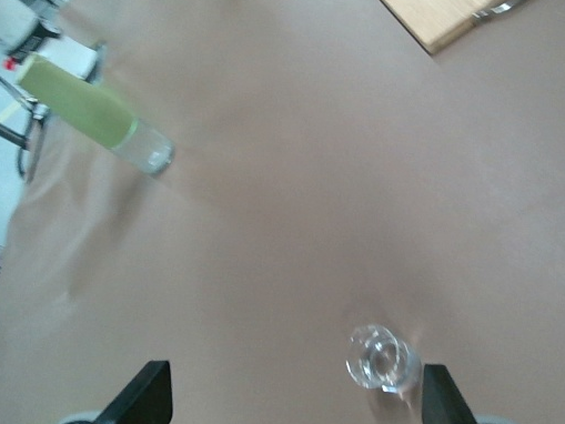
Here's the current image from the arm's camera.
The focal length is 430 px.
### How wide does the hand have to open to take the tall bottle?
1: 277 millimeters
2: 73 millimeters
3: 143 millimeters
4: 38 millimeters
2

